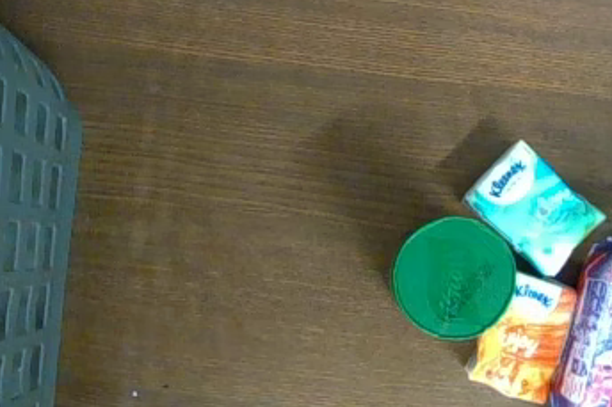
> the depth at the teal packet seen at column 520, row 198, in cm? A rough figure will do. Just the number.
36
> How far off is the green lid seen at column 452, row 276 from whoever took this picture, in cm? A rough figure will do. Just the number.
31
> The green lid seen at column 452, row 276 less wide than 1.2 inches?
No.
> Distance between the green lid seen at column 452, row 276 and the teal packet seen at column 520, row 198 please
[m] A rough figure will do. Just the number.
0.08
